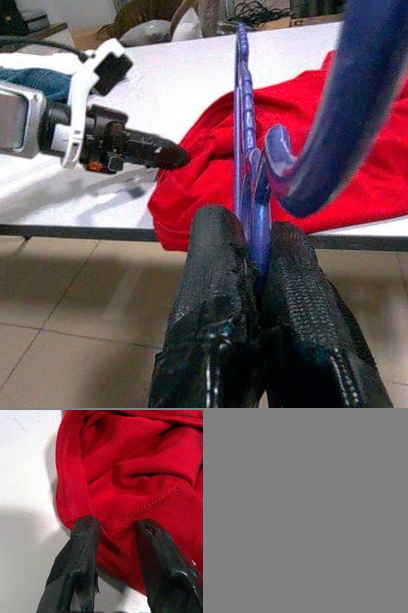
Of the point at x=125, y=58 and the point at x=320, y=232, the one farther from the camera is the point at x=125, y=58.
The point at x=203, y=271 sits 0.065 m from the camera.
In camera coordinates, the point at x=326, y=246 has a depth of 0.265 m.
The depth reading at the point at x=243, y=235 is 0.080 m.
